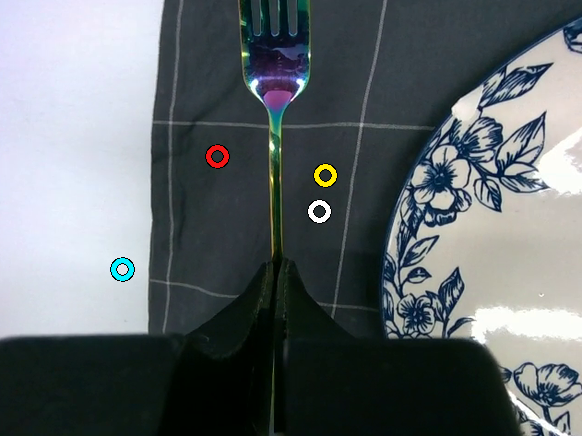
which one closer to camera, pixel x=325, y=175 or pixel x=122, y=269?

pixel x=325, y=175

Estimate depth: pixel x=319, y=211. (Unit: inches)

roughly 6.9 inches

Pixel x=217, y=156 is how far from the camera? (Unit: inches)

roughly 7.3 inches

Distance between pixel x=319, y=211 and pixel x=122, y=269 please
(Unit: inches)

roughly 5.0 inches

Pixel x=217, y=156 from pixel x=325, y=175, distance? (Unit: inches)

roughly 2.2 inches

